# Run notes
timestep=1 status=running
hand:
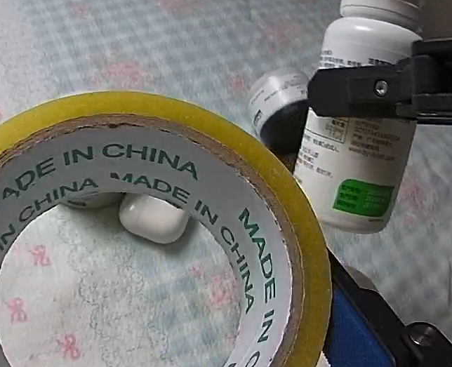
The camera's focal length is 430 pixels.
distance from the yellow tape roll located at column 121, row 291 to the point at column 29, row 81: 0.179 m.
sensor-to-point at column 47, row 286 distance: 0.218 m.
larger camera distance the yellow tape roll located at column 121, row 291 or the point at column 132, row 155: The yellow tape roll located at column 121, row 291.
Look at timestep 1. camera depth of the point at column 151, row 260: 0.243 m.
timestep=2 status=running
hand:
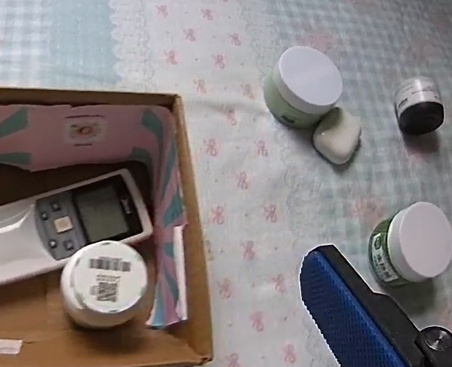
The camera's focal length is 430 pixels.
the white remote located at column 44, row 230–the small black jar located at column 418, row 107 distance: 0.399 m.
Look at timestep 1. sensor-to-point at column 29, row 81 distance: 0.296 m.
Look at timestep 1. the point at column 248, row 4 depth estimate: 0.416 m.
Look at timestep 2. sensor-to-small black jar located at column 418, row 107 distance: 0.447 m.
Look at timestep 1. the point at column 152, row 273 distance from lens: 0.238 m.
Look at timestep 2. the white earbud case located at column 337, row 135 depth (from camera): 0.417 m.
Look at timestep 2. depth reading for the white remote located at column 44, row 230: 0.291 m.
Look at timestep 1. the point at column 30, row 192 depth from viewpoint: 0.095 m.
